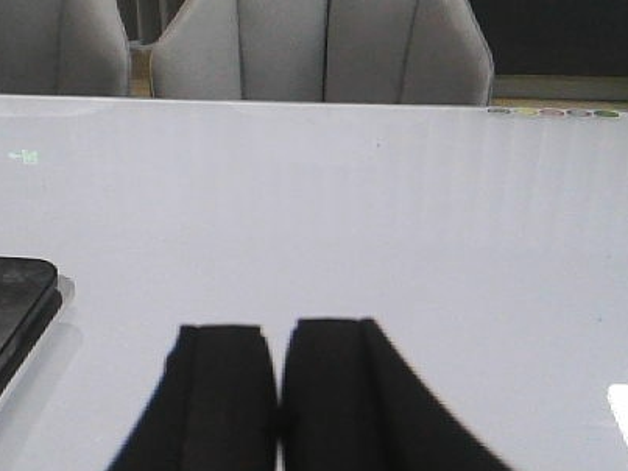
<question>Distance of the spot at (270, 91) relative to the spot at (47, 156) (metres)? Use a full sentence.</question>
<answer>The Euclidean distance from the spot at (47, 156) to the spot at (270, 91) measures 0.497m.</answer>
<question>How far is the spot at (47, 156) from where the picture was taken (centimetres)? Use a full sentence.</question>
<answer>The estimated depth of the spot at (47, 156) from the camera is 71.6cm.</answer>
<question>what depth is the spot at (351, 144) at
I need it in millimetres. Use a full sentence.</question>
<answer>The spot at (351, 144) sits 757mm from the camera.</answer>
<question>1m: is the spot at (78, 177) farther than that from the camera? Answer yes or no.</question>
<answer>No</answer>
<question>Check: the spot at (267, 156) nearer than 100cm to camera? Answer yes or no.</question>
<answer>Yes</answer>
